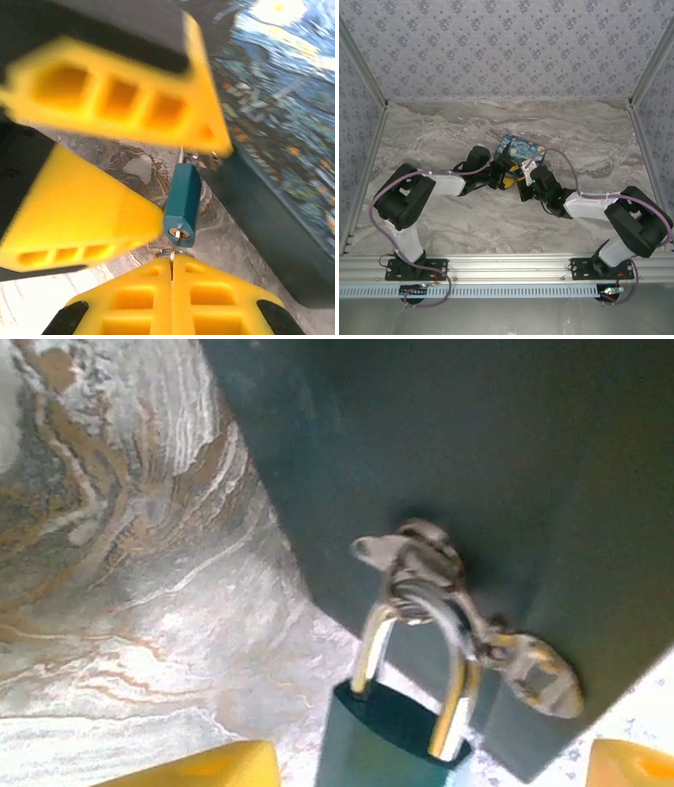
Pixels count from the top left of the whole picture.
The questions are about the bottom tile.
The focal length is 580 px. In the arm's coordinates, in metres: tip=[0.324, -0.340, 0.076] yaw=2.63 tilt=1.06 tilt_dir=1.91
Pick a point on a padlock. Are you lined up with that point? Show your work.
Padlock: at (391, 768)
Going straight down, the gripper lands at: (423, 766)
Offset right in the image: about -0.004 m
Offset up in the image: about 0.000 m
Image right, in the arm's axes = (cos(yaw), sin(yaw)) = (cos(2.63), sin(2.63)) = (-0.872, 0.490)
Image up, in the arm's axes = (-sin(yaw), cos(yaw)) = (-0.490, -0.872)
Move = offset right * image right + offset up * image up = -0.004 * (-0.872, 0.490) + 0.000 * (-0.490, -0.872) = (0.003, -0.002) m
New position = tip + move = (0.324, -0.340) + (0.003, -0.002) = (0.327, -0.342) m
Length of the move = sqrt(0.003^2 + (-0.002)^2) = 0.004 m
Lined up (within 0.02 m)? 0.004 < 0.02, so yes
